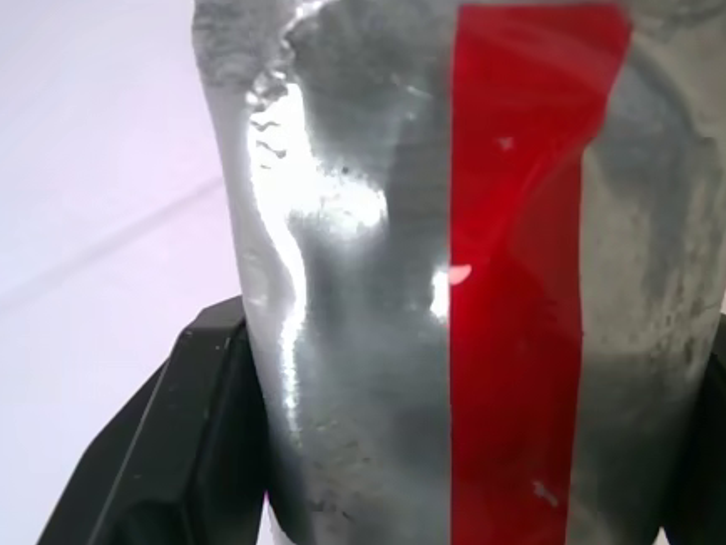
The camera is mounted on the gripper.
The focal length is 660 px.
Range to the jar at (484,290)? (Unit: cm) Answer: 5.9 centimeters
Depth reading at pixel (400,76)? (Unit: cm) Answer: 5.6 centimeters
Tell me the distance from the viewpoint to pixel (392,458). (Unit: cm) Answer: 6.6 centimeters
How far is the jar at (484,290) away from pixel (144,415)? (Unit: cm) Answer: 3.7 centimeters
